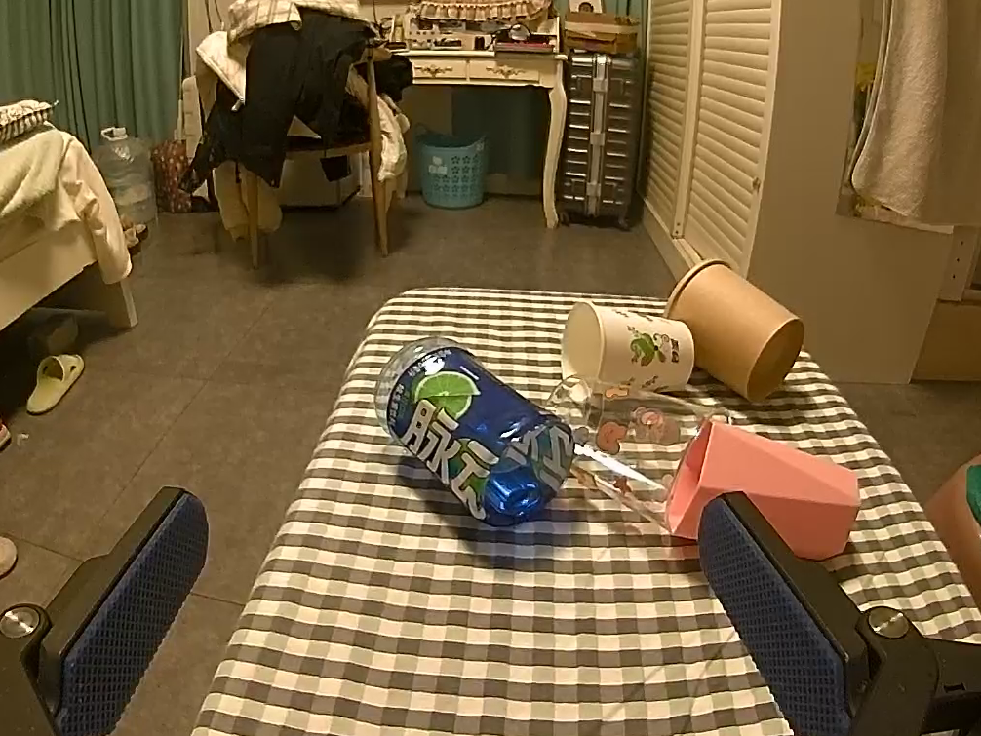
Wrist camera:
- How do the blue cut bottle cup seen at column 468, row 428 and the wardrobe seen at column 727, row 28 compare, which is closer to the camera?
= blue cut bottle cup
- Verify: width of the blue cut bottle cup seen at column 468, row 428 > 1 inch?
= yes
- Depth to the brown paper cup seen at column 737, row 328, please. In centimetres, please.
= 39.9
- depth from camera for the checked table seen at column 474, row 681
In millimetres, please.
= 227
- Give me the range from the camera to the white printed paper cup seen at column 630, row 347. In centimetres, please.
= 39.3
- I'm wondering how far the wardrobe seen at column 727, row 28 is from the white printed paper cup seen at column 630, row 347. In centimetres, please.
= 153.6
